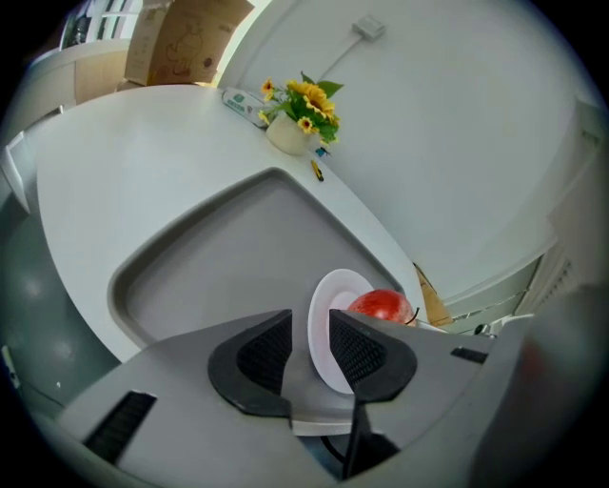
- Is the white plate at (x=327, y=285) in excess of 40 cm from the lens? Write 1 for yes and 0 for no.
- 0
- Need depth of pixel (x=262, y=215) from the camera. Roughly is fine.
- 17 cm
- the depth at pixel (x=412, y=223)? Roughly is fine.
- 65 cm
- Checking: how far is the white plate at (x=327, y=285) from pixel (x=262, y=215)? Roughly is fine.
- 12 cm
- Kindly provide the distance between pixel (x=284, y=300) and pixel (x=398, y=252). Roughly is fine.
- 56 cm
